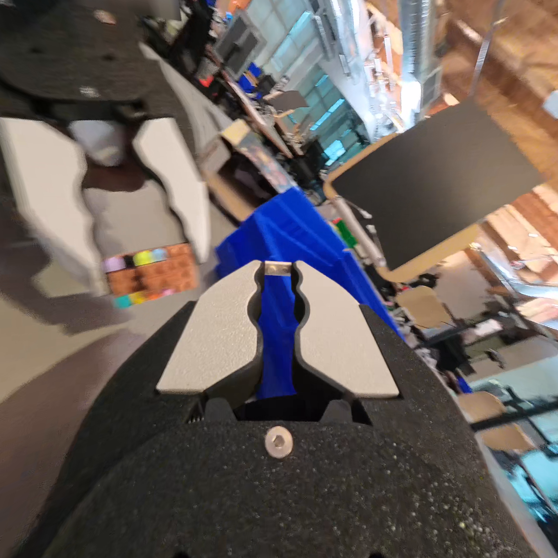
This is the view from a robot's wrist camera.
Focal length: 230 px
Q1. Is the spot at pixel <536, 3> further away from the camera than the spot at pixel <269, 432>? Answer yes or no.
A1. Yes

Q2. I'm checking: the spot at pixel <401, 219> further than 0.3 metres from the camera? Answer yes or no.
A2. Yes

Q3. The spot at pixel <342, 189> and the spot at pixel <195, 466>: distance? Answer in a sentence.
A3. Taking depth into account, the spot at pixel <342, 189> and the spot at pixel <195, 466> are 0.653 metres apart.

